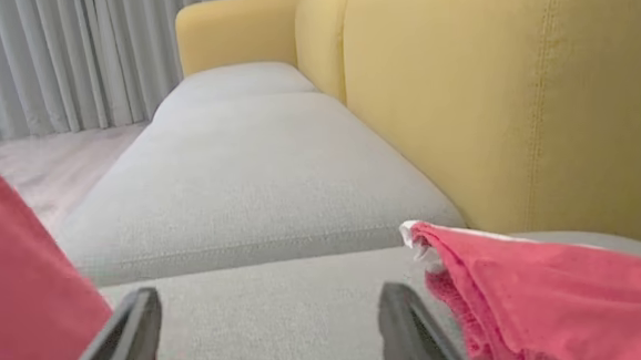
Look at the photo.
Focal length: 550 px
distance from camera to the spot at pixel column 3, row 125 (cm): 352.0
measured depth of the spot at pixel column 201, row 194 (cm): 74.3
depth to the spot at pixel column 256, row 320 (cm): 37.7
